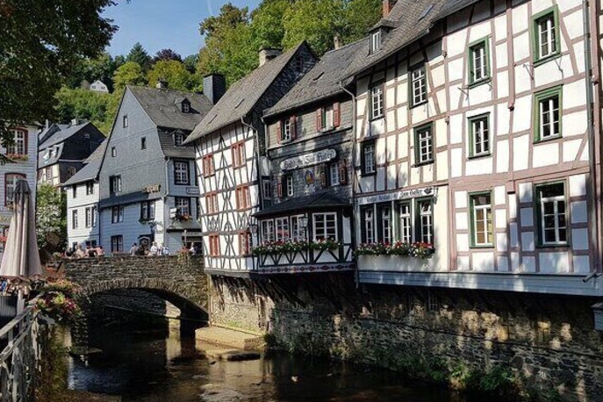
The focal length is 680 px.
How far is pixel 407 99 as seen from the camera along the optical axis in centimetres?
2168

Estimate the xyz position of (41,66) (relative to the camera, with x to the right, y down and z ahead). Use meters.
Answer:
(-4.96, -2.57, 12.95)

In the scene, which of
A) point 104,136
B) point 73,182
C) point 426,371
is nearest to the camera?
point 426,371

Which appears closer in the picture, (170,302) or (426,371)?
(426,371)

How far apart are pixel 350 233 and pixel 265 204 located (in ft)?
22.6

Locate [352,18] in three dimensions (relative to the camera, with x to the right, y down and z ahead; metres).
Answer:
(3.51, -12.57, 47.13)

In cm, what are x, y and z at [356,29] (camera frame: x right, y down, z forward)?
(376, -1169, 4648)

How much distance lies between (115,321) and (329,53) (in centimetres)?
2188

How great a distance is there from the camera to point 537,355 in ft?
56.5

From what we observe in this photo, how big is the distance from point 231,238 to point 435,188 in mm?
15044

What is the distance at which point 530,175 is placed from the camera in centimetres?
1683

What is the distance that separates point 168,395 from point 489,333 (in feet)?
33.8

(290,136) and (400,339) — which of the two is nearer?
(400,339)

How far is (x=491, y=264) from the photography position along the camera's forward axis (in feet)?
58.9

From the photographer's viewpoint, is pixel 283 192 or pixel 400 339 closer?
pixel 400 339

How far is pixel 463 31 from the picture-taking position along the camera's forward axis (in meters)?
19.3

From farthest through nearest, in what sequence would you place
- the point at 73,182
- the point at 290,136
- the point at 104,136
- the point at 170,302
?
the point at 104,136 > the point at 73,182 > the point at 170,302 > the point at 290,136

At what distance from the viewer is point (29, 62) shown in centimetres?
1269

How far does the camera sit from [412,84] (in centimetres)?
2163

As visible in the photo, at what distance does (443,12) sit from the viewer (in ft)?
63.2

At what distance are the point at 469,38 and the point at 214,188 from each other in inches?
762

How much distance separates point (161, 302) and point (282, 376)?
63.0ft

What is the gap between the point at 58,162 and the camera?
5767 centimetres
